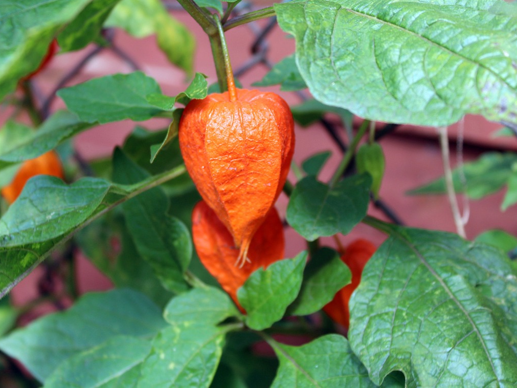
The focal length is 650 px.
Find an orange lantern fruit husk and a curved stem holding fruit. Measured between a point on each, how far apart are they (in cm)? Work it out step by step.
Orange lantern fruit husk: at (239, 156), depth ≈ 19.9 cm
Curved stem holding fruit: at (225, 63), depth ≈ 21.3 cm
Gap across the image ≈ 3.1 cm
Depth gap = 21.3 - 19.9 = 1.4 cm
Total distance = √(gap across the image² + depth gap²) = √(3.1² + 1.4²) = 3.4 cm
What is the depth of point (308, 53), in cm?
17.9
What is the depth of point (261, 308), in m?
0.23
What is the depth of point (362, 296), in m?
0.22
